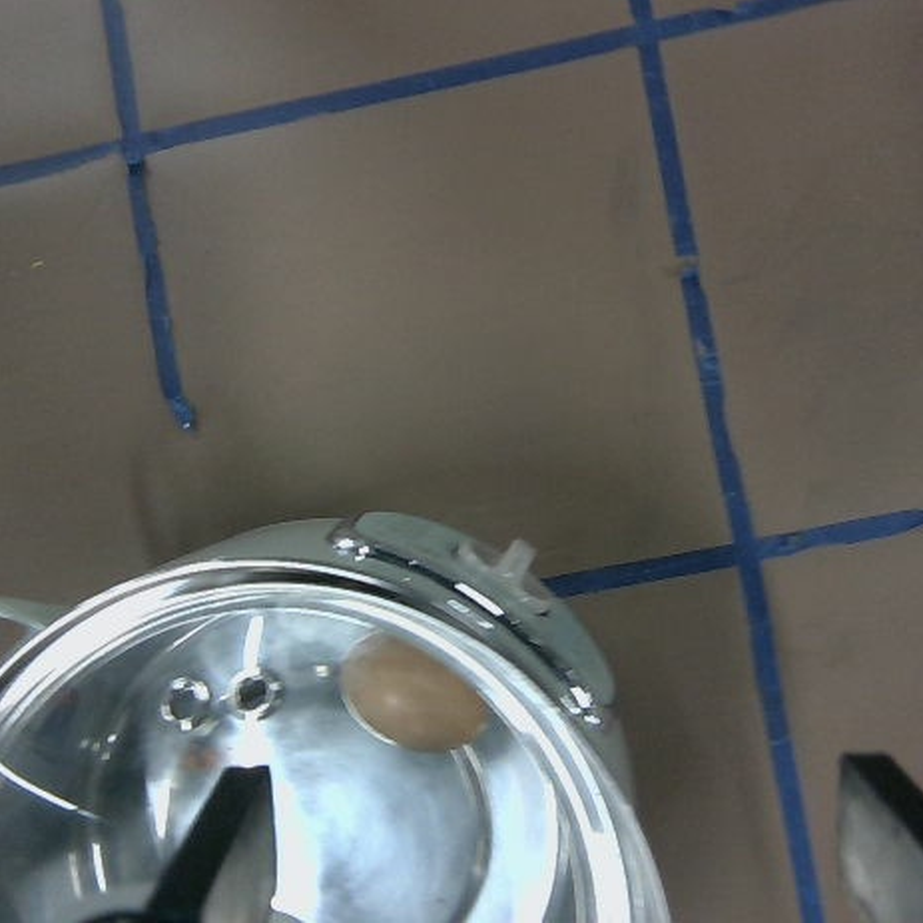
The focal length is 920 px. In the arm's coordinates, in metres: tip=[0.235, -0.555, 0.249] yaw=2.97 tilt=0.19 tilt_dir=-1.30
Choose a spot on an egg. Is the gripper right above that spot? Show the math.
Egg: at (413, 698)
Where the gripper would land: (557, 659)
Offset right in the picture ≈ -0.052 m
Offset up in the picture ≈ -0.019 m
Picture right, in the arm's axes = (cos(yaw), sin(yaw)) = (cos(2.97), sin(2.97)) = (-0.985, 0.171)
Picture up, in the arm's axes = (-sin(yaw), cos(yaw)) = (-0.171, -0.985)
Move = offset right × picture right + offset up × picture up = -0.052 × (-0.985, 0.171) + (-0.019) × (-0.171, -0.985) = (0.054, 0.010) m
New position = tip + move = (0.235, -0.555) + (0.054, 0.010) = (0.289, -0.545) m
Distance to move = √(0.054² + 0.010²) = 0.055 m
Lined up (within 0.02 m)? 0.055 ≥ 0.02, so no
